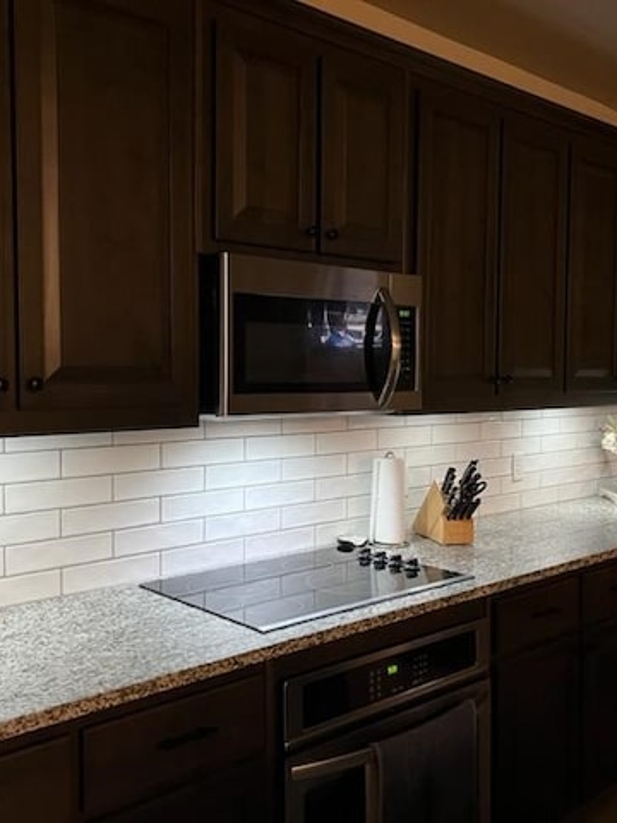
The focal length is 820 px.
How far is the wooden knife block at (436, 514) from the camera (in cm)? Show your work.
Endpoints: (418, 511), (475, 535)
True size ~ 20.5 cm
Apparent size = sqrt((475 - 418)**2 + (535 - 511)**2) = 62 px
Depth = focal length * true size / apparent size = 820 * 20.5 / 62 = 271.1 cm
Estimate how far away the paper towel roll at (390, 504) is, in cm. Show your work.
Endpoints: (388, 451), (388, 546)
True size ~ 30.5 cm
Apparent size = 546 - 451 = 95 px
Depth = focal length * true size / apparent size = 820 * 30.5 / 95 = 263.3 cm
